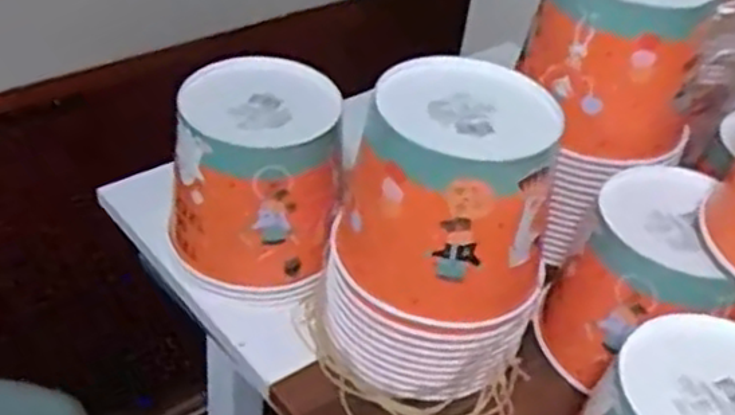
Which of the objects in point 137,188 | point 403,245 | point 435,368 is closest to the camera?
point 403,245

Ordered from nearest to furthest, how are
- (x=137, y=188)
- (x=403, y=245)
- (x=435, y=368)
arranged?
(x=403, y=245)
(x=435, y=368)
(x=137, y=188)

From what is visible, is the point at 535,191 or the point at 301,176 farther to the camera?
the point at 301,176

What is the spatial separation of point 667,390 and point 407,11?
856mm

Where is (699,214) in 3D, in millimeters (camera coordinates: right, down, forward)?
(250, 5, 668)

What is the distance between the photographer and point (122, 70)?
103.5 cm

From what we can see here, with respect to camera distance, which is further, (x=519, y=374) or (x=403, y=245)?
(x=519, y=374)

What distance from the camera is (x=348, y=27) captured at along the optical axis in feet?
4.112

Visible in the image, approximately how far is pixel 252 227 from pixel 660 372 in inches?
12.34

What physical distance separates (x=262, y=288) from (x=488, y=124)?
0.241 metres

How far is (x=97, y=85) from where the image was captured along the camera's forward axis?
99.7 centimetres

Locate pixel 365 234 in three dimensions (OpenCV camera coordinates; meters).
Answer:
(-0.001, 0.019, 0.605)

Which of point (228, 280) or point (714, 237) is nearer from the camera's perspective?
point (714, 237)

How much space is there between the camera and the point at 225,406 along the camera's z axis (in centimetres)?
80.5

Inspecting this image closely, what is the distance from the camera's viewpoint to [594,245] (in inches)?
26.07

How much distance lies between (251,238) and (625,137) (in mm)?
325

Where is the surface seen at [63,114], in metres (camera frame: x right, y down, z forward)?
(-0.333, -0.101, 0.952)

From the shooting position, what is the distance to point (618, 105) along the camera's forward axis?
2.345 ft

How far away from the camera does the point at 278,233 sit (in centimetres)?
69.0

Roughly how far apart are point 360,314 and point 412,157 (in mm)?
150

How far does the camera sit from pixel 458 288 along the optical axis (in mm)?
603

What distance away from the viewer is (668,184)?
694 mm

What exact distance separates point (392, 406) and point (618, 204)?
22.9 centimetres
